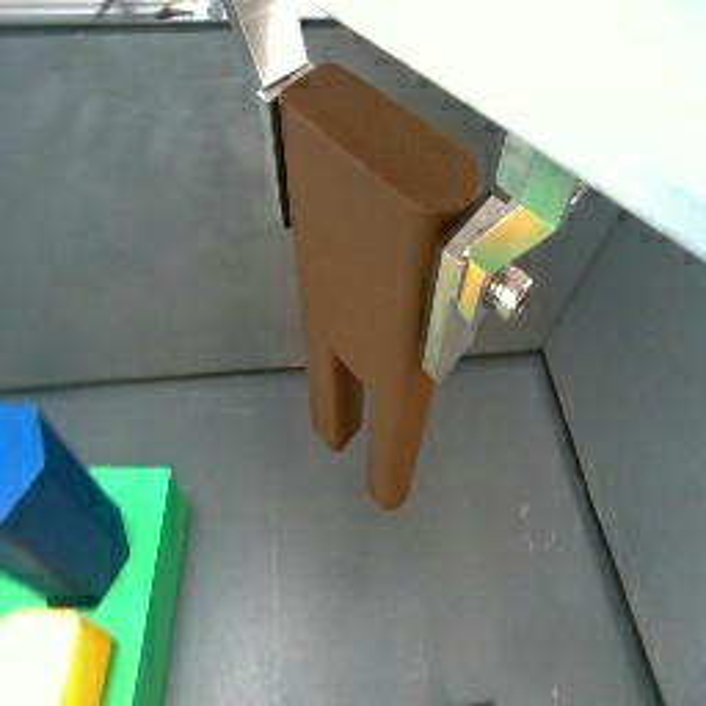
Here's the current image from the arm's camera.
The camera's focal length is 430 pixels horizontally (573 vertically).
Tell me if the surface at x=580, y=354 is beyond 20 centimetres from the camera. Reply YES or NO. YES.
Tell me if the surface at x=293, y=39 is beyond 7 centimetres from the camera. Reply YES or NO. YES.
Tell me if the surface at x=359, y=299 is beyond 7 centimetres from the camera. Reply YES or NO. YES.
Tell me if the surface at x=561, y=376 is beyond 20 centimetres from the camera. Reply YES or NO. YES.
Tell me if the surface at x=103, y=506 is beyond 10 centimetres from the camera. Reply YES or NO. YES.
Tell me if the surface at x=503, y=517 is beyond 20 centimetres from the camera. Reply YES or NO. YES.
